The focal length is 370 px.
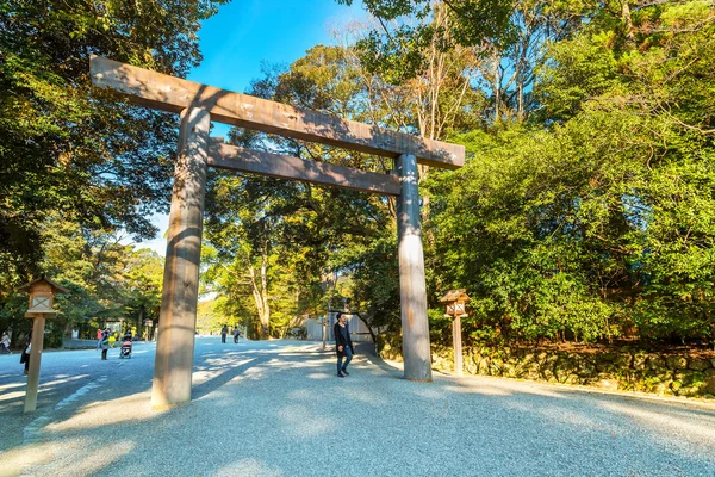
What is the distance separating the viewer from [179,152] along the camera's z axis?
5301 mm

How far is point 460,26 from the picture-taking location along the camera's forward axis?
5770 millimetres

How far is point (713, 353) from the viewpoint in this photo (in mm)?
7098

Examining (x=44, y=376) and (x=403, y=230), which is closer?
(x=403, y=230)

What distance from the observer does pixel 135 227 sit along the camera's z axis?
27.2ft

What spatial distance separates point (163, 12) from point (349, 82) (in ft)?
24.1

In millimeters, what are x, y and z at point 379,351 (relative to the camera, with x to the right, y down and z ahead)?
(737, 3762, 12289)

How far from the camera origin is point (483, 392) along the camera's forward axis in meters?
5.42

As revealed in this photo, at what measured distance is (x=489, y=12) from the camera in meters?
5.43

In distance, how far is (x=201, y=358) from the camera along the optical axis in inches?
419

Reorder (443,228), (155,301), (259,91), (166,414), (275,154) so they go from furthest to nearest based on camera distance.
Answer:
1. (155,301)
2. (259,91)
3. (443,228)
4. (275,154)
5. (166,414)

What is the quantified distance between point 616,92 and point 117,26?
9.69m

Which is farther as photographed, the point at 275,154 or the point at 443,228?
the point at 443,228

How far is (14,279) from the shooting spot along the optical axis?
13125mm

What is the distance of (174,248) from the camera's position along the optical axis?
4.91 metres

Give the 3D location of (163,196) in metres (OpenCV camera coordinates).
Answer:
(-4.17, -0.91, 7.92)

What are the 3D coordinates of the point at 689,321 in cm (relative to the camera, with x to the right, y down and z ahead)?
(587, 147, 651)

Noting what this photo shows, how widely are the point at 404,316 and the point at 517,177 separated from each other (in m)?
4.10

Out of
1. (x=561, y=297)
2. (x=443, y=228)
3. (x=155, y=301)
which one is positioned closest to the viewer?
(x=561, y=297)

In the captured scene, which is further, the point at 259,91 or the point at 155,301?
the point at 155,301

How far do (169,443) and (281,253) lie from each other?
39.4ft

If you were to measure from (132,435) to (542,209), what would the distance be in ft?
26.8

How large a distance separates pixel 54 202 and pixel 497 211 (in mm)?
8140
